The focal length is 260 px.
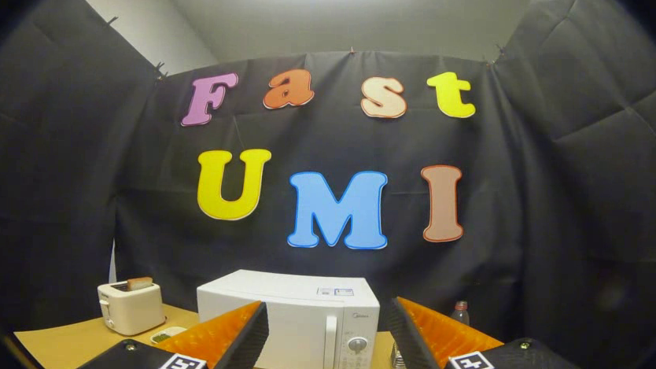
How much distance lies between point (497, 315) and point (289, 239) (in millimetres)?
790

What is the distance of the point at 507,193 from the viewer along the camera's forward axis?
0.759 metres

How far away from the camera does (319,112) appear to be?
0.989m

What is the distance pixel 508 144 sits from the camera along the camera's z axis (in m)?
0.824

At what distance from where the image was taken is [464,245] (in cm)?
75.4

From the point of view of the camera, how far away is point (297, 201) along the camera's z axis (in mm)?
877

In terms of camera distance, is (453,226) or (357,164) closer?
(453,226)

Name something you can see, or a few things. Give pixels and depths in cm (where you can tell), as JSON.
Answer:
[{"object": "toaster", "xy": [130, 307], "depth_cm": 48.5}, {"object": "small dish", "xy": [167, 334]}, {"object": "bench", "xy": [56, 348]}, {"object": "small bottle", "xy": [462, 312], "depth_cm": 46.4}, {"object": "dial", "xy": [357, 344], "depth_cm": 42.1}, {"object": "microwave", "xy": [289, 321], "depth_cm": 43.8}]

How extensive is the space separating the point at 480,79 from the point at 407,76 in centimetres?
37.2

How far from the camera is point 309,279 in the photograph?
66.8cm

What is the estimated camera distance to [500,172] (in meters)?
0.796

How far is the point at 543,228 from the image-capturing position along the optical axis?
593 millimetres

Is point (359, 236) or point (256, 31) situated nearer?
point (359, 236)

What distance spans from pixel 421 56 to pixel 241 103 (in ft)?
2.949

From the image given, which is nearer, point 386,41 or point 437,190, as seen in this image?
point 437,190

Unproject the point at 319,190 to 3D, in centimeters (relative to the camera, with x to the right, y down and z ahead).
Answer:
(-2.8, 2.1, 88.1)

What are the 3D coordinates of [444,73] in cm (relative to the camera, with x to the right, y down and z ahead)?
(53.5, -60.0, 100.6)

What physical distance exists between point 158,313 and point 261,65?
128.4 centimetres
